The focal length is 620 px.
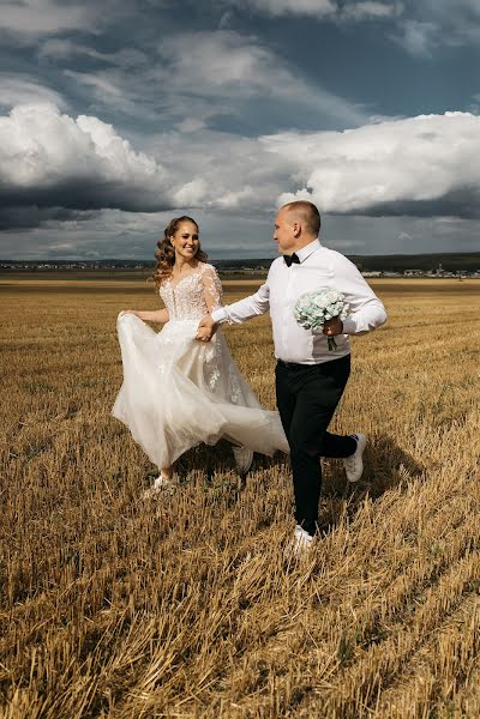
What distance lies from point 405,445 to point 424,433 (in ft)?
1.97

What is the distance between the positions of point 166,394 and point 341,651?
9.75 feet

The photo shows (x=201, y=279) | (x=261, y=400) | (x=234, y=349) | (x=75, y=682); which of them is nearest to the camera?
(x=75, y=682)

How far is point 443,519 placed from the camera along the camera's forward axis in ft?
17.8

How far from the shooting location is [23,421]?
9.27 metres

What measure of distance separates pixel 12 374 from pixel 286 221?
1079 cm

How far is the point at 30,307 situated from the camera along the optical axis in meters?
39.0

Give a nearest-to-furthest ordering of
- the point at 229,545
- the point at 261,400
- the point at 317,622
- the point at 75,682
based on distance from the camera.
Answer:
the point at 75,682 → the point at 317,622 → the point at 229,545 → the point at 261,400

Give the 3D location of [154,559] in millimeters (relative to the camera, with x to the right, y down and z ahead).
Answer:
(-637, 1484, 4605)

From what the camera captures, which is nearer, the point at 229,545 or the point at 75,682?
the point at 75,682

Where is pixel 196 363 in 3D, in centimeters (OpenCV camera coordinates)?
(-44, 4, 623)

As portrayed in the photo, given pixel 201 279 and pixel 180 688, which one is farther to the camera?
pixel 201 279

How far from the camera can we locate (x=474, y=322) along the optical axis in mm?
27062

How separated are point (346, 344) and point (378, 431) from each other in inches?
155

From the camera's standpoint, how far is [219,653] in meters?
3.53

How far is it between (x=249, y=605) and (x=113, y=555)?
1.21 meters

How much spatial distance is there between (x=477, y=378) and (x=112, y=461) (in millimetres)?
8877

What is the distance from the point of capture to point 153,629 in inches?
142

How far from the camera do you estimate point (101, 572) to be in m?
4.32

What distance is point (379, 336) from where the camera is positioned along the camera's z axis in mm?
22109

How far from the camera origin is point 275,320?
189 inches

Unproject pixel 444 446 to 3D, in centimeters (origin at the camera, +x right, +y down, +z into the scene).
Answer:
(250, 106, 756)

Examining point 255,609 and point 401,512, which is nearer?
point 255,609
